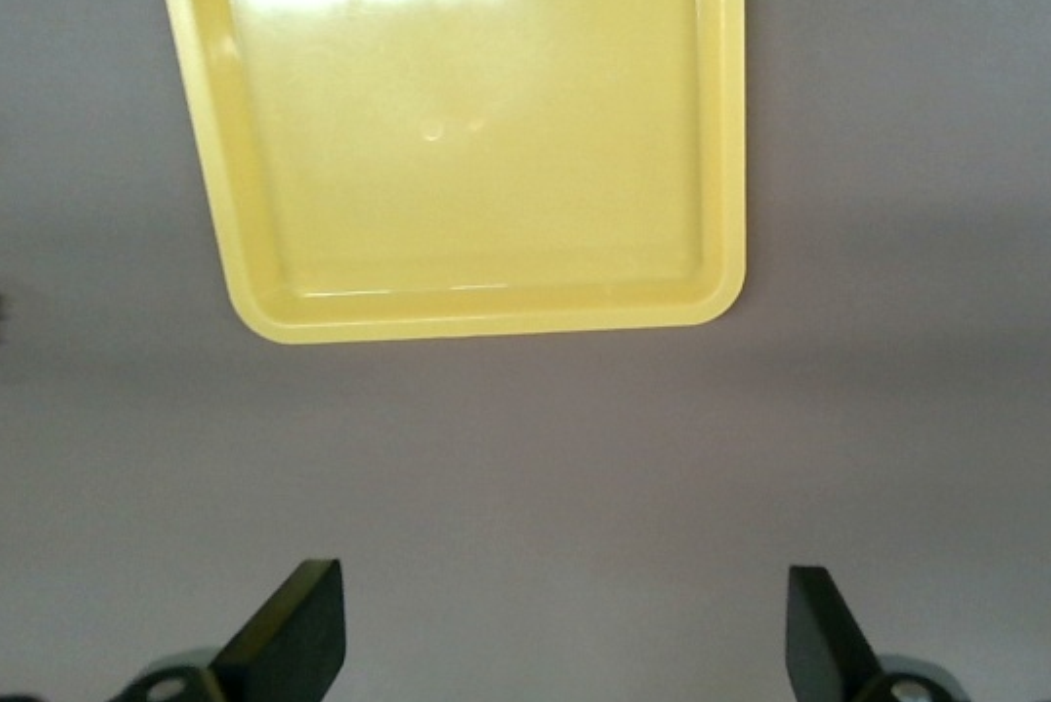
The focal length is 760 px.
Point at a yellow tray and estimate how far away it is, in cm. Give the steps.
Location: (725, 85)
Edges: (193, 125), (745, 95)
Size in pixels = √((745 − 193)² + (125 − 95)²) = 553 px
True size ≈ 33.4 cm
Depth = focal length × true size ÷ size in pixels = 760 × 33.4 ÷ 553 = 45.9 cm
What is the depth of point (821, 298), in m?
0.51
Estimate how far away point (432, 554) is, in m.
0.57
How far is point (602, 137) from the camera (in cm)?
48.3
